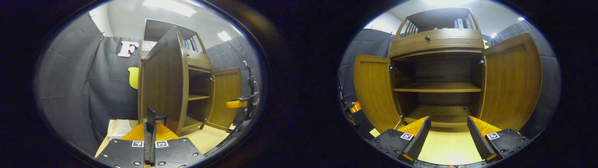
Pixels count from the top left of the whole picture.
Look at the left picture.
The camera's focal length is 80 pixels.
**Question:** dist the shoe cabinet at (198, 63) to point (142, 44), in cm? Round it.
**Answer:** roughly 43 cm

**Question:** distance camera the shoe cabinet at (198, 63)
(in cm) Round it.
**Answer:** The depth is 45 cm.

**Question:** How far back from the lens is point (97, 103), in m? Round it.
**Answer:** I'd estimate 0.72 m.

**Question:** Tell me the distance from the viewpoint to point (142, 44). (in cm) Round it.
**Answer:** Point (142, 44) sits about 40 cm away.

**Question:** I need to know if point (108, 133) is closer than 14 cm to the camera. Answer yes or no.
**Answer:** No

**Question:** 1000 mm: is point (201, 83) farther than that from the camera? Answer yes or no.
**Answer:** No

